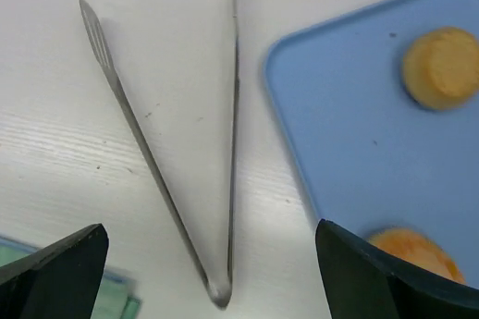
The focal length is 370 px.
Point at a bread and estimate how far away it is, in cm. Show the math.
Pixel: (445, 62)
Edges: (427, 33), (462, 103)
Apparent size = sqrt((462 - 427)^2 + (103 - 33)^2) = 78 px
Real size ≈ 6.1 cm
Depth = focal length * real size / apparent size = 370 * 6.1 / 78 = 28.9 cm
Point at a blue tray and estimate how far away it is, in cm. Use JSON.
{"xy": [383, 162], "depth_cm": 31.4}
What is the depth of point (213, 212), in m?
0.31
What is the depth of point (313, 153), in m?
0.31
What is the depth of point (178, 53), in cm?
31.1
